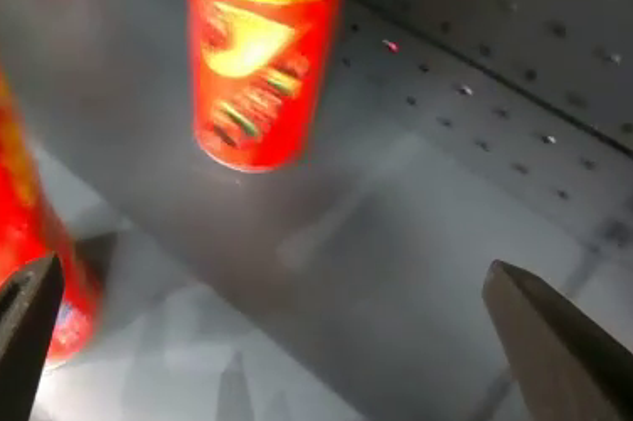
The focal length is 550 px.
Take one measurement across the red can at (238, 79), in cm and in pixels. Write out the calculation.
Physical size ≈ 6.6 cm
Edge pixels: (194, 79), (320, 79)
Size in the image = 320 − 194 = 126 px
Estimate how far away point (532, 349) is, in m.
0.103
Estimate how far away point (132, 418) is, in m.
0.258
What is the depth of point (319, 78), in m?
0.284
